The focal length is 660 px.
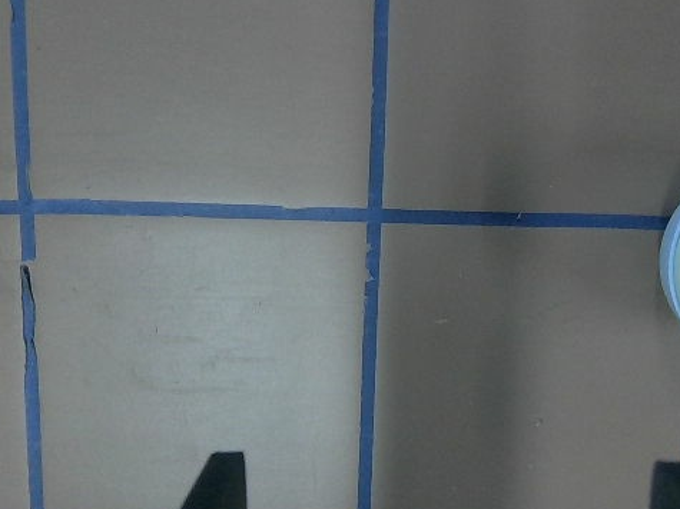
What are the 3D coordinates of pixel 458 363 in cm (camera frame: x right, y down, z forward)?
(8.6, 8.0, 47.9)

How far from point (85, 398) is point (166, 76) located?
239mm

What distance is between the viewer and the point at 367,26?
0.45 metres

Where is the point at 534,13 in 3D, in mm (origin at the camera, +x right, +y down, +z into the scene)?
(131, -163, 443)

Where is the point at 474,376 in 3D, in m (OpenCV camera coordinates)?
(0.098, 0.089, 0.480)

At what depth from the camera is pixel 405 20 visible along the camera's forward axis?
447 mm

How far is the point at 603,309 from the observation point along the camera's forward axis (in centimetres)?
47.0

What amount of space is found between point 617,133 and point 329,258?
0.715 ft

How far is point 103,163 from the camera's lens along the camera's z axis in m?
0.47

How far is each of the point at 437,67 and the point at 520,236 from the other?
0.429 feet

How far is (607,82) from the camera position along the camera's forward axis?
448mm

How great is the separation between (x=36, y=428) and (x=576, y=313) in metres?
0.40

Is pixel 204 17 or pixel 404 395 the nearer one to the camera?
pixel 204 17

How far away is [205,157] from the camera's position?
1.524ft

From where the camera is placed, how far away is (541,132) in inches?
17.88

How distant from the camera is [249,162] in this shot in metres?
0.46

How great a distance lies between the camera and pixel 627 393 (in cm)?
47.8

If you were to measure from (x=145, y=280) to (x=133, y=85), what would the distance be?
13.6 centimetres

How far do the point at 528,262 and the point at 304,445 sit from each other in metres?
0.21
